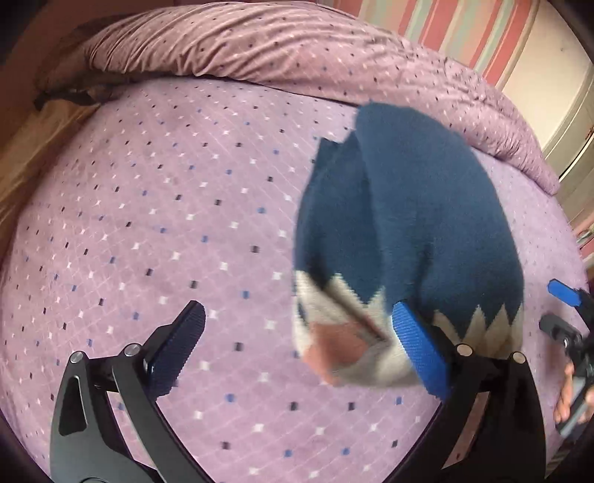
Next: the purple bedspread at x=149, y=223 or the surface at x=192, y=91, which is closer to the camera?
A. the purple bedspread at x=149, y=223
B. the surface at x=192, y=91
A.
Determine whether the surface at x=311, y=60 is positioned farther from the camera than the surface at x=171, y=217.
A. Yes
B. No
A.
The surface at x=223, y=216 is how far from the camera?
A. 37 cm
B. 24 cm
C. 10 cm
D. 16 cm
B.
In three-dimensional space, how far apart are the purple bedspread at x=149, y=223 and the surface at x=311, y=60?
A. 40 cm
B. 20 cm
A.
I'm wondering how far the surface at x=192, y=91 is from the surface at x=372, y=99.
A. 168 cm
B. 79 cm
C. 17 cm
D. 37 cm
D.
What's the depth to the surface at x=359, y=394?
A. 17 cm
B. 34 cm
A.
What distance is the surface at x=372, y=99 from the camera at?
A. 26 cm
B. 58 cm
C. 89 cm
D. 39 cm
D.
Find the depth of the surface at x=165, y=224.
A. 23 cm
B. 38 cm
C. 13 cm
A.
